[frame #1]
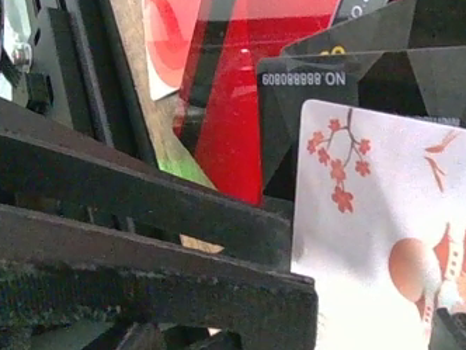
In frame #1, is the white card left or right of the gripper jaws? Right
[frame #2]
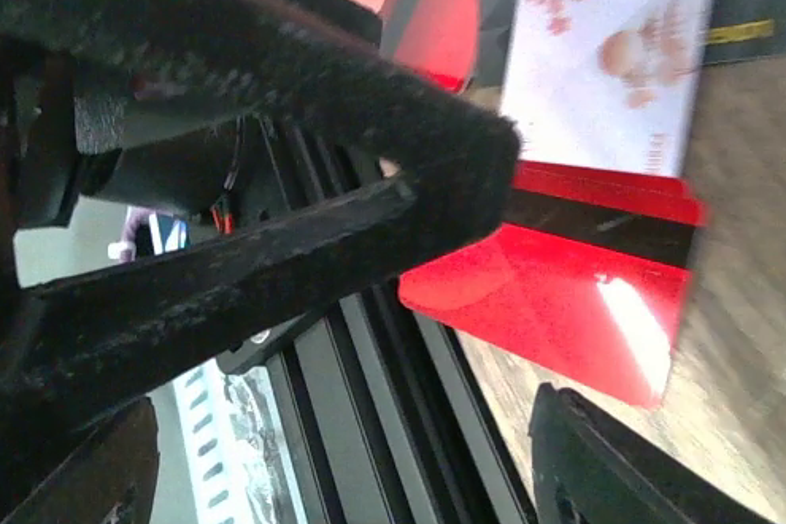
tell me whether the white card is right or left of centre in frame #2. Right
